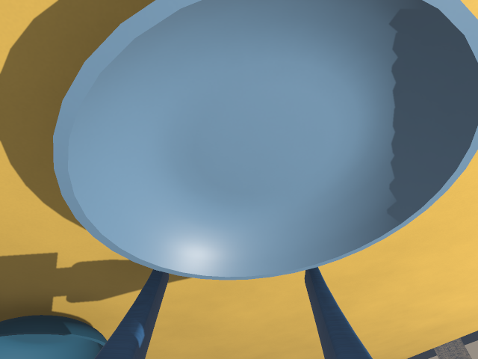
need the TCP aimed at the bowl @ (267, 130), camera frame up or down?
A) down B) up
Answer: B
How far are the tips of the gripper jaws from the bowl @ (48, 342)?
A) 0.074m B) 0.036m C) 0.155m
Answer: C
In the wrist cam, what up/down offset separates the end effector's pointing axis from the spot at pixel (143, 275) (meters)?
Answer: Down: 0.009m
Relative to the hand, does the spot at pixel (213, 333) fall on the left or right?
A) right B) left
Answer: B
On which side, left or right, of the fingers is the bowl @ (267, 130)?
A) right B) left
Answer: A
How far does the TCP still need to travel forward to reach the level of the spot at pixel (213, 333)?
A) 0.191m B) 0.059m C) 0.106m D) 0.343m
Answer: B
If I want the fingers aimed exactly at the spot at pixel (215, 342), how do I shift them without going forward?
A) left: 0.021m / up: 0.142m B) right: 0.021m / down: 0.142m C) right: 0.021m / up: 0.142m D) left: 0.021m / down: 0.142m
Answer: D
